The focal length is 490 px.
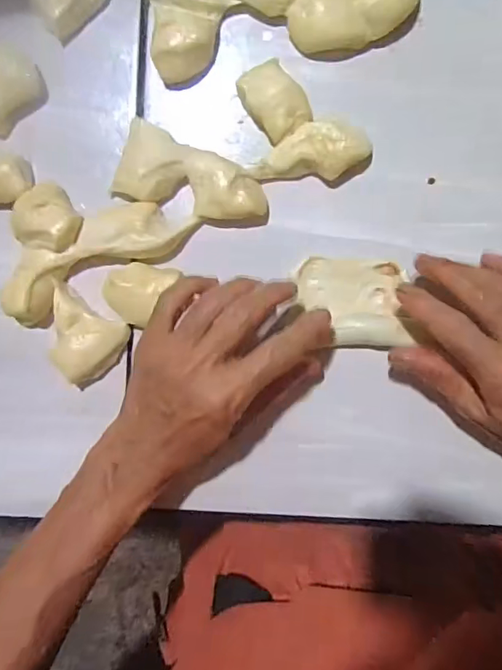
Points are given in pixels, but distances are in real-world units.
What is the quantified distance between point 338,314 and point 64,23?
0.914ft

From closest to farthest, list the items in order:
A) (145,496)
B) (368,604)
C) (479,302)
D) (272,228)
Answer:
1. (479,302)
2. (145,496)
3. (368,604)
4. (272,228)

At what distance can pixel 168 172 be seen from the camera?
1.061 ft

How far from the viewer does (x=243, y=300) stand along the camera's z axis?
0.925 ft

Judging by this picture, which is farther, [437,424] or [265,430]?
[437,424]

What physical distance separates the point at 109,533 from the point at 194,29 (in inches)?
12.62

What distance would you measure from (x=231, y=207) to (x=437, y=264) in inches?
5.41

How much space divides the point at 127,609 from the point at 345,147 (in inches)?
30.72

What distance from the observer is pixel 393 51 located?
43.8 centimetres

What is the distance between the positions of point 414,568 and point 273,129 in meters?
0.334

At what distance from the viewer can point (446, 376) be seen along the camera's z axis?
0.305 metres

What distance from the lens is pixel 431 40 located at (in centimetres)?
42.8

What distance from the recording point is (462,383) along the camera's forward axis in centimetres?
30.2

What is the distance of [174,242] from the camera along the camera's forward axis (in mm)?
336

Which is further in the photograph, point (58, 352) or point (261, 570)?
point (261, 570)

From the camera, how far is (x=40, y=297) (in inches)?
13.19

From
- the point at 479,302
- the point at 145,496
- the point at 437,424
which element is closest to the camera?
the point at 479,302

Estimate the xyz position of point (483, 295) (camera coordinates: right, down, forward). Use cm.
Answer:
(13.5, -2.4, 27.8)

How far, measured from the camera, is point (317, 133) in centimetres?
31.6

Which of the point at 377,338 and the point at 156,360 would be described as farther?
the point at 377,338

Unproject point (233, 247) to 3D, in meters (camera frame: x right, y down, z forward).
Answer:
(-0.019, -0.097, 0.527)

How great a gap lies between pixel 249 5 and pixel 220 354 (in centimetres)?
24.2

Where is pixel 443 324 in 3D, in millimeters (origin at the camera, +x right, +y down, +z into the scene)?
(111, -7, 281)
